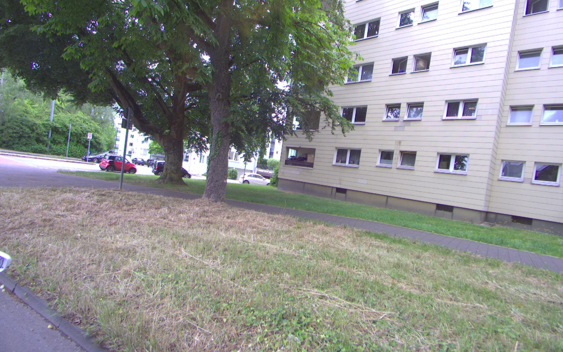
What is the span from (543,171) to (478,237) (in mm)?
10470

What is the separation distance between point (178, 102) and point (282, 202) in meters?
7.98

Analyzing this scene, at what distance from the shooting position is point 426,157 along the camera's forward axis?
1545 cm

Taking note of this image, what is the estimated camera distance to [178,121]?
15.6m

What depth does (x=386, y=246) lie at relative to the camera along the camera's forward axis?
587 cm

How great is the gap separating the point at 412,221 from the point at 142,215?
1012cm

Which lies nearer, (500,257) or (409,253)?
(409,253)

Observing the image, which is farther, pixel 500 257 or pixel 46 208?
pixel 500 257

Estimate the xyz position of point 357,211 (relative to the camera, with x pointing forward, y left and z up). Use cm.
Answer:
(1347, -346, -122)

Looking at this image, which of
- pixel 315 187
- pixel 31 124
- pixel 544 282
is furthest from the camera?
pixel 31 124

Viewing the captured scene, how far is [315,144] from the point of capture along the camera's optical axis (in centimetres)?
2046

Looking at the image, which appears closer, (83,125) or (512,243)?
(512,243)

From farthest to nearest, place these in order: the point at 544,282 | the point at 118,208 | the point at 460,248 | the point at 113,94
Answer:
the point at 113,94 > the point at 460,248 > the point at 118,208 > the point at 544,282

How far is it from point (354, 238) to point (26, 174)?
15.2 metres

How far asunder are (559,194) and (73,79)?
77.8 feet

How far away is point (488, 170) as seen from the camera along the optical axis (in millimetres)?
13598

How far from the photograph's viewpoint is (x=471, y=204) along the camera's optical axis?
1398 centimetres

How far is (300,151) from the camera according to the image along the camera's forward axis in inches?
927

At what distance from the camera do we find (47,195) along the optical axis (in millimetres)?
7272

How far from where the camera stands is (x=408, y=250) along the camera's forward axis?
19.1ft

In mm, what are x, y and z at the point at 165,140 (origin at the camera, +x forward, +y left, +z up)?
(15360, 6221, 2241)

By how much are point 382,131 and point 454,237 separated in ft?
31.0

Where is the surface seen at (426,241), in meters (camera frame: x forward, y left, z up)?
(7.17, -3.57, -1.37)
